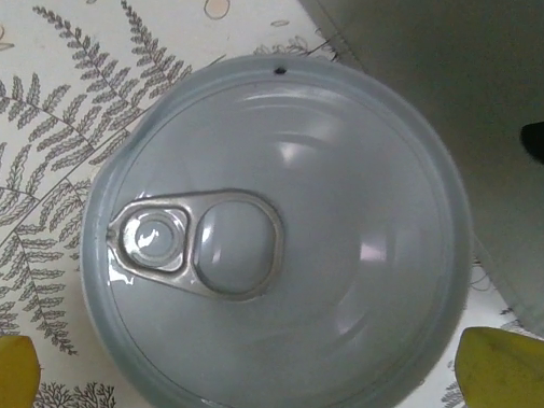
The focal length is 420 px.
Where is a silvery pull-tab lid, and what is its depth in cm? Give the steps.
Position in the image: (203, 243)
Edge pixels: (109, 245), (282, 245)
Size in the image = 282 - 109 = 173 px
True size: about 3.1 cm
Distance = focal length * true size / size in the image = 420 * 3.1 / 173 = 7.5 cm
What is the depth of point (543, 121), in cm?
8.0
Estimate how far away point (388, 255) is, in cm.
7.7
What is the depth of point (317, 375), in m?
0.078
